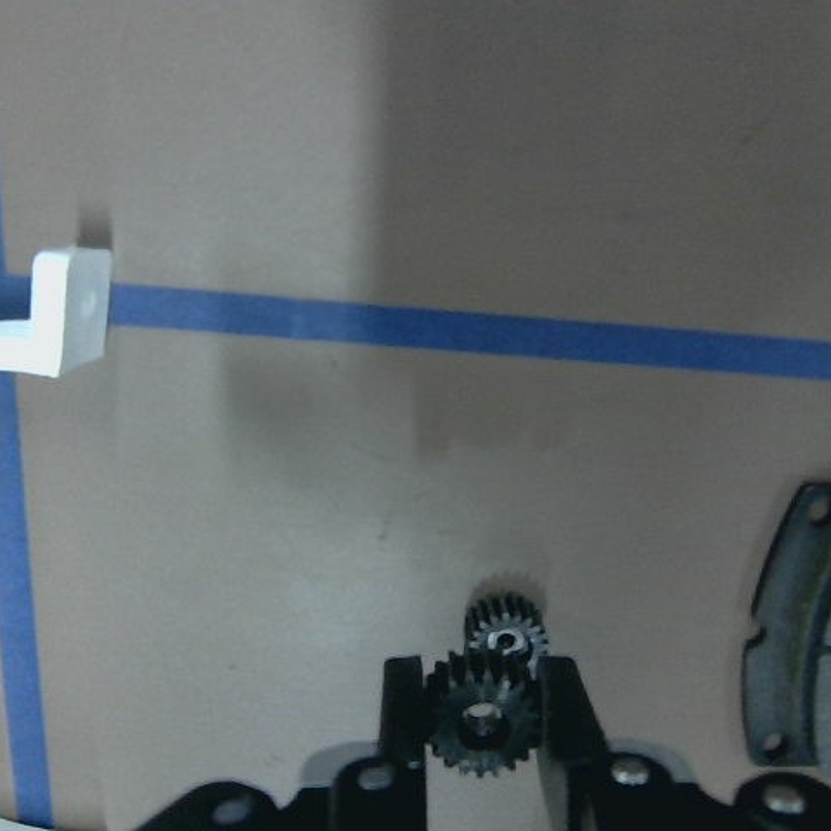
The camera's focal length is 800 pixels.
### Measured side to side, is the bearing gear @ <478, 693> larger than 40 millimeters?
no

